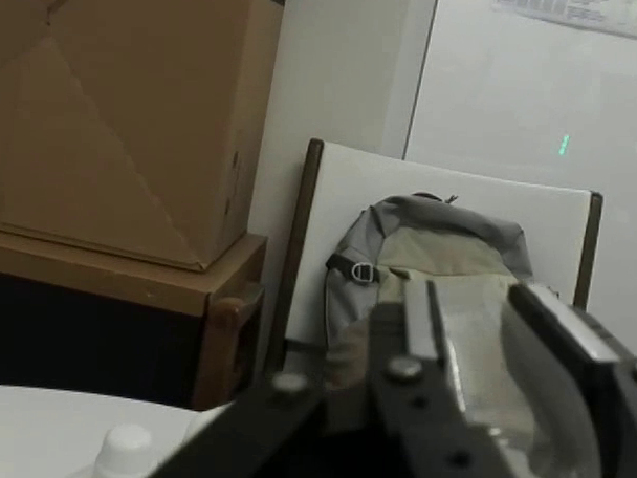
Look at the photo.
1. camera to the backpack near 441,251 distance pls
103.3 cm.
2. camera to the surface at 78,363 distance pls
95.4 cm.
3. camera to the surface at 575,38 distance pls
168.5 cm.
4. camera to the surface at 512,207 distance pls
108.6 cm.
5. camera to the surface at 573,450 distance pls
13.9 cm.
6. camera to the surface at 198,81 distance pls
88.2 cm.
